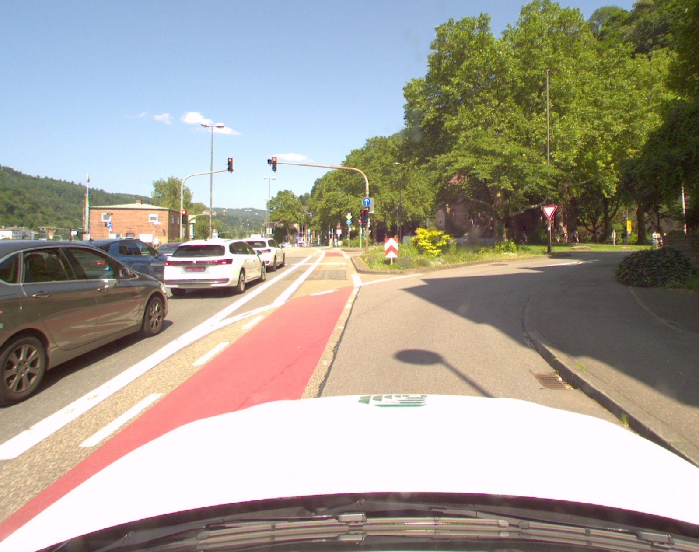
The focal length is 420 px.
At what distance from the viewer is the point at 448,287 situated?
468 inches

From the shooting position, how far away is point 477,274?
14.9m

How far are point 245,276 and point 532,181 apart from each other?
18173 mm

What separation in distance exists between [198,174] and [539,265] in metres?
20.5

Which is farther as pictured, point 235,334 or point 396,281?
point 396,281

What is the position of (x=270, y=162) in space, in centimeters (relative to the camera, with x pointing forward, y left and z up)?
(2573, 470, 683)

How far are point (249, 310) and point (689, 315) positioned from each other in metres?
8.05

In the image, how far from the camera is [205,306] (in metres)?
9.91

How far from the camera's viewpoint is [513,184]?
67.8ft

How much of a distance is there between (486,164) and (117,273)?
1748cm

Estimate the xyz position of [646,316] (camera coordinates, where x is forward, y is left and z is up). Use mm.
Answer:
(6630, -4882, -662)

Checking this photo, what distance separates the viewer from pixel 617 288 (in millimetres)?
9462

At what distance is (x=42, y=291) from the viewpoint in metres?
4.77

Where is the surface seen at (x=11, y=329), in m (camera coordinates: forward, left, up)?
(4.34, 3.13, -0.46)

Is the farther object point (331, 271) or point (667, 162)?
point (331, 271)

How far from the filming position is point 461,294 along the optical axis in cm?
1043

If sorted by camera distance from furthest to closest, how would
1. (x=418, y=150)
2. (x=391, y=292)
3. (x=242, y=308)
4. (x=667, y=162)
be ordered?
(x=418, y=150), (x=667, y=162), (x=391, y=292), (x=242, y=308)

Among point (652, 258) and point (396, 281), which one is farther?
point (396, 281)

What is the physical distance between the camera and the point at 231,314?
881 centimetres

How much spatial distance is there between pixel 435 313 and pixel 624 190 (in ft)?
32.2

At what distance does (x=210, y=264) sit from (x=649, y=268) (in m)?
10.7

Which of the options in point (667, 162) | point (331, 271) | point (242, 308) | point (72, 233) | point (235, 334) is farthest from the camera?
point (72, 233)

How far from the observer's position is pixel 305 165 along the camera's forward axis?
26282mm
